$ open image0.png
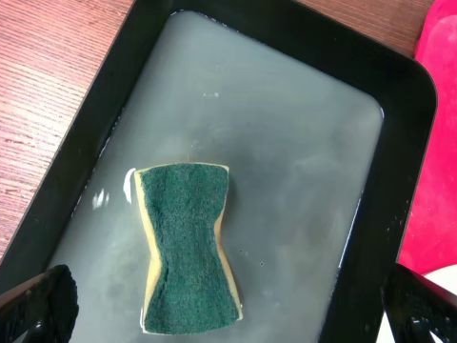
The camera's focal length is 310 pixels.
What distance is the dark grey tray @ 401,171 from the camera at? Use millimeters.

191 mm

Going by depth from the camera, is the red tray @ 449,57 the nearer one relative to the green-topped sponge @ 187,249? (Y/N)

N

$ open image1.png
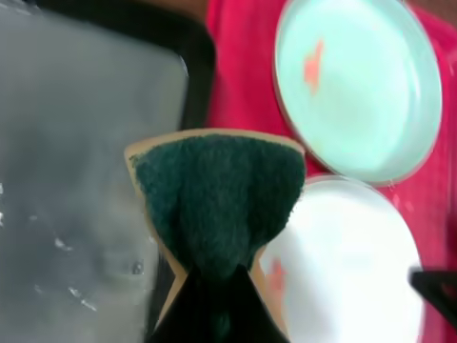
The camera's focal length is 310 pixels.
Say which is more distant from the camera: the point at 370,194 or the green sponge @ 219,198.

the point at 370,194

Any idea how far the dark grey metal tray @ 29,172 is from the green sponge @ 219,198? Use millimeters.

156 mm

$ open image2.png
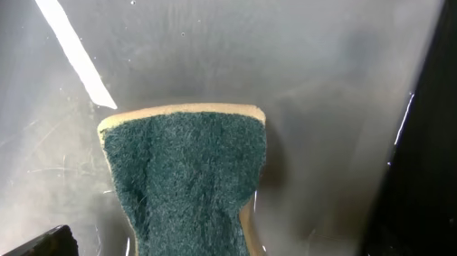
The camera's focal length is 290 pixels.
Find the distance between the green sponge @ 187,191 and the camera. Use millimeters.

86 mm

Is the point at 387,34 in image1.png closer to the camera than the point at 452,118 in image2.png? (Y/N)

N

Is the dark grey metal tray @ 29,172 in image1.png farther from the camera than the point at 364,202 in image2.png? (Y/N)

Y

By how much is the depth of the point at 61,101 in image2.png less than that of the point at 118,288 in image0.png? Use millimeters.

71 mm

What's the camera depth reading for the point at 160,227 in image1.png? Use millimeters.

84 mm

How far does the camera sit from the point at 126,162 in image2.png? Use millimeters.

84 mm

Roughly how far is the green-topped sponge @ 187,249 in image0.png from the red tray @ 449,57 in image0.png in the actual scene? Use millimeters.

251 mm

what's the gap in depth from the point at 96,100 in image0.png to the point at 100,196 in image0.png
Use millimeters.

25 mm

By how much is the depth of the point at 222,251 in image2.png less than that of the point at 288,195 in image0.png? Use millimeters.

119 mm

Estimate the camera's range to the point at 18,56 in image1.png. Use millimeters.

186 mm

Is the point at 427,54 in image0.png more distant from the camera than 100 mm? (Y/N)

Y

